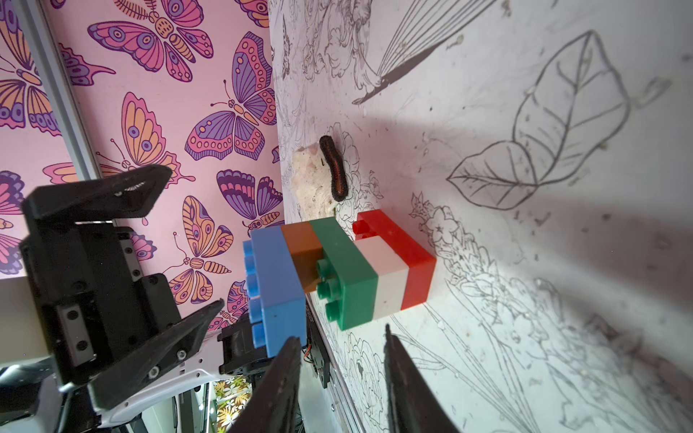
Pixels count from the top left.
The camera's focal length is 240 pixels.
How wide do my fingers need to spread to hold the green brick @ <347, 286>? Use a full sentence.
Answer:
To grasp the green brick @ <347, 286>, the gripper must open about 0.030 metres.
